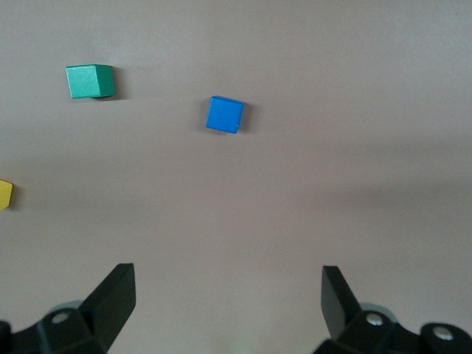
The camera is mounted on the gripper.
The gap between the jaw tips and the green cube at 90,81 is about 45 cm.
Aiming the tool tip at the blue cube at 225,114 without moving forward requires 3 cm left and 9 cm up.
The fingertips would come level with the blue cube at 225,114 after a forward move of 34 cm.
